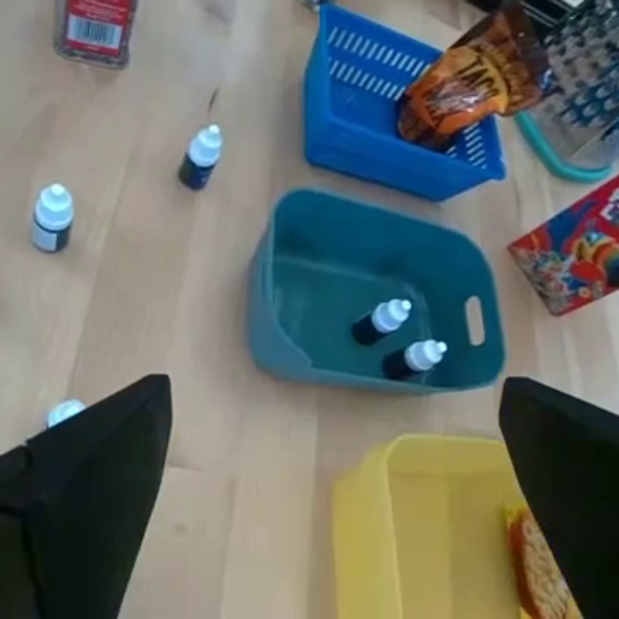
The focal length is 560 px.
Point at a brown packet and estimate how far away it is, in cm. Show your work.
Position in the image: (489, 78)
Endpoints: (399, 113), (539, 43)
Span in the image = √((539 - 399)² + (113 - 43)²) = 157 px
True span ≈ 11.2 cm
Distance from the camera = focal length · true span / span in the image = 560 · 11.2 / 157 = 39.9 cm
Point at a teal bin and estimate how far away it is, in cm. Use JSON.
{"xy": [348, 255], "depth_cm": 37.3}
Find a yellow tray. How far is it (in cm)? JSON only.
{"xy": [423, 568], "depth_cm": 32.4}
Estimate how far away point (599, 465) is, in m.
0.078
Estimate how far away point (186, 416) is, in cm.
30.0
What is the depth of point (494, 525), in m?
0.356
